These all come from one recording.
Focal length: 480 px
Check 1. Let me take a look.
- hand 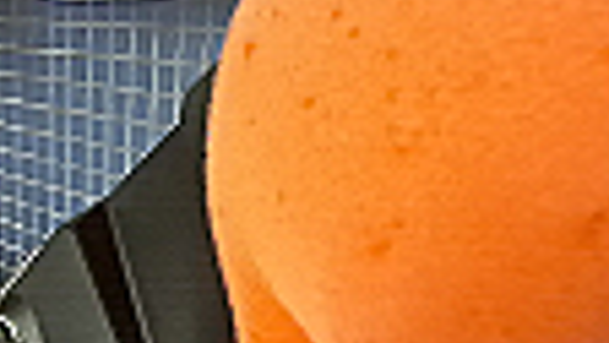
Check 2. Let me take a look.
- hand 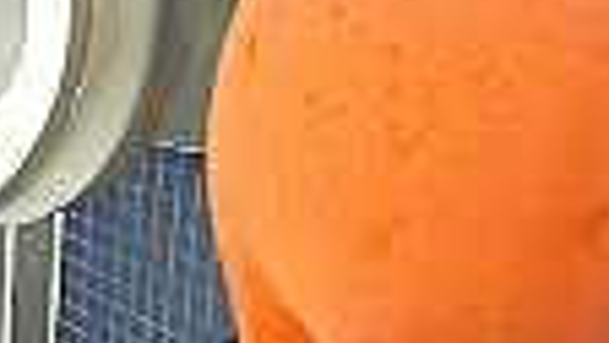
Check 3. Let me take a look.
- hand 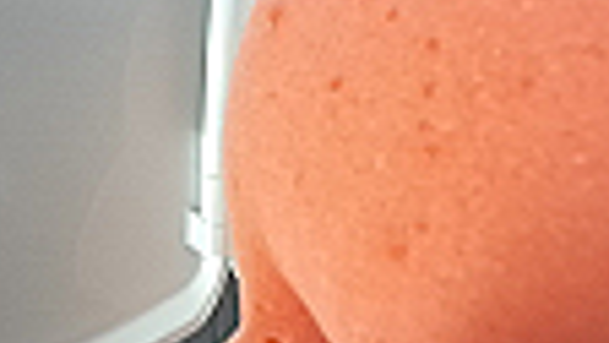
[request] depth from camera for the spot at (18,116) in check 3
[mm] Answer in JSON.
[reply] {"value_mm": 207}
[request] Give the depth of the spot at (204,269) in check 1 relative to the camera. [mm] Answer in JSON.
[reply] {"value_mm": 447}
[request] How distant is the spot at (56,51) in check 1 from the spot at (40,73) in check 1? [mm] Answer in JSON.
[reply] {"value_mm": 67}
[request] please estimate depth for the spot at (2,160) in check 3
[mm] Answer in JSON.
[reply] {"value_mm": 208}
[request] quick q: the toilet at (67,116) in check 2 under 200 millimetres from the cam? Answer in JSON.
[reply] {"value": false}
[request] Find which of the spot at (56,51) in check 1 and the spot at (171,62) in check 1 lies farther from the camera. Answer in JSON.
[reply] {"value": "spot at (56,51) in check 1"}
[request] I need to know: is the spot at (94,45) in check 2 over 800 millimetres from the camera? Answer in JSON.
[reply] {"value": false}
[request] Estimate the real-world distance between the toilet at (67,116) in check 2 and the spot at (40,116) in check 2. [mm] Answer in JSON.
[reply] {"value_mm": 19}
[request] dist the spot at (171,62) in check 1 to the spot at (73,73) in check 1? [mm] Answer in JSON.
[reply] {"value_mm": 247}
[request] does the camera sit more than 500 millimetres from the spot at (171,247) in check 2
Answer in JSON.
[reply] {"value": true}
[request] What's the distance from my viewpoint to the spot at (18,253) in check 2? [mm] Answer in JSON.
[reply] {"value_mm": 1060}
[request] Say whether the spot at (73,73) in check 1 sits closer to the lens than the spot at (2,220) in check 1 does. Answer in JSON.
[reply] {"value": true}
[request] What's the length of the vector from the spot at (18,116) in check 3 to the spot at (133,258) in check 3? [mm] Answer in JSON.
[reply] {"value_mm": 83}
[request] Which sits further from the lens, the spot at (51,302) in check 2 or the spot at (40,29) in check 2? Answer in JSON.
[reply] {"value": "spot at (51,302) in check 2"}
